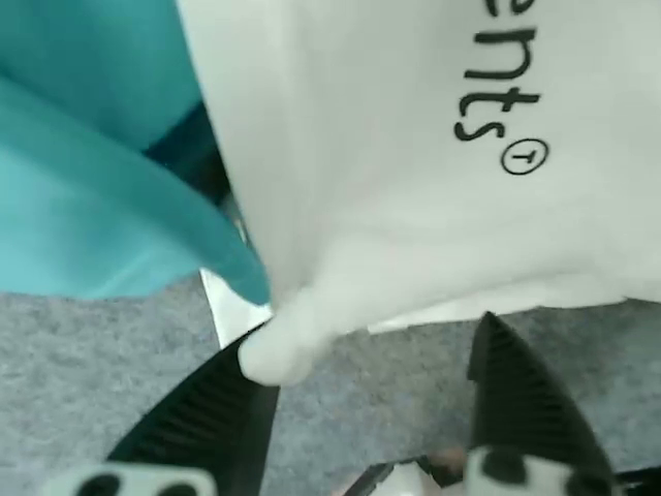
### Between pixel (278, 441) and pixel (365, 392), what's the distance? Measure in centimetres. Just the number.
4

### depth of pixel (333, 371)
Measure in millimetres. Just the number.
168

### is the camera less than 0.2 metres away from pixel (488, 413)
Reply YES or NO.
YES

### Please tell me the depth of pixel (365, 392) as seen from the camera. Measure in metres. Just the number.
0.17

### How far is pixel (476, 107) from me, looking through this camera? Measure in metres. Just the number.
0.11

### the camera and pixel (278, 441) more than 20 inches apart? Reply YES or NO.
NO

